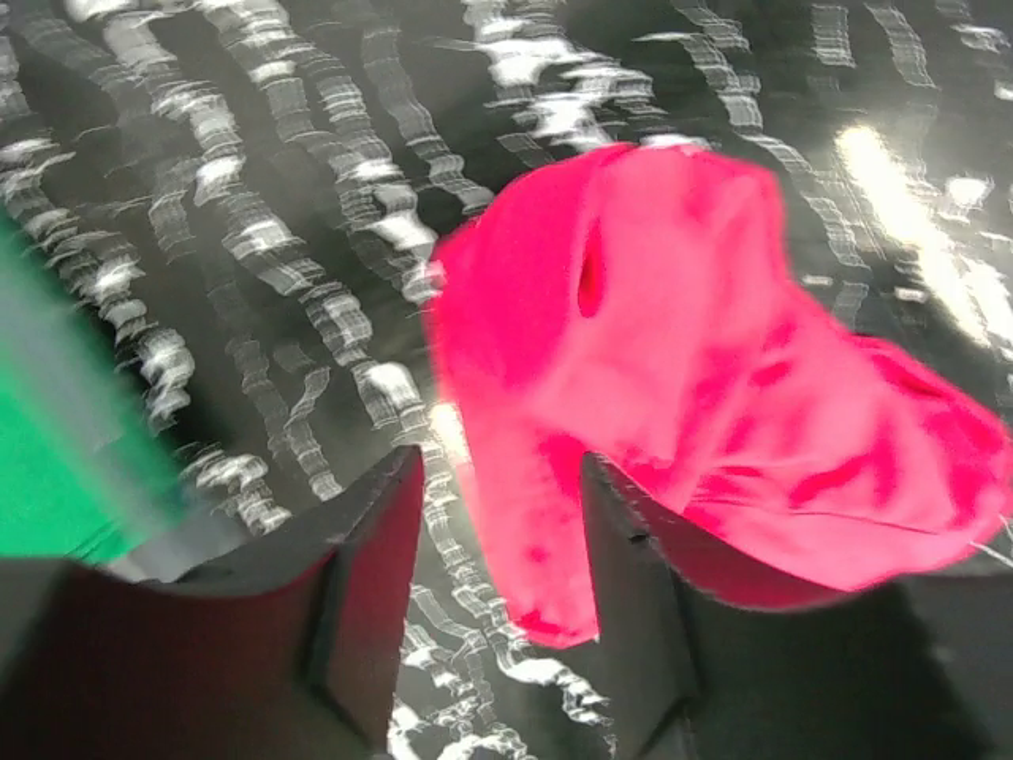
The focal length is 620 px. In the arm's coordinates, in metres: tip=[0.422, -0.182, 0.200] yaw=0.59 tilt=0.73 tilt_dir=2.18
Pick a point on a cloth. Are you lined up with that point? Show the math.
Cloth: at (796, 436)
Spot straight below the gripper: (510, 375)
Gap right in the image ≈ 0.138 m
Gap up in the image ≈ -0.022 m
Image right, in the arm's axes = (cos(yaw), sin(yaw)) = (cos(0.59), sin(0.59)) = (0.831, 0.556)
Image up, in the arm's axes = (-sin(yaw), cos(yaw)) = (-0.556, 0.831)
Move = gap right * image right + gap up * image up = 0.138 * (0.831, 0.556) + (-0.022) * (-0.556, 0.831) = (0.127, 0.058) m
Target = tip + move = (0.422, -0.182) + (0.127, 0.058) = (0.549, -0.124) m
Length of the move = sqrt(0.127^2 + 0.058^2) = 0.140 m
Lined up (within 0.02 m)? 0.140 >= 0.02, so no
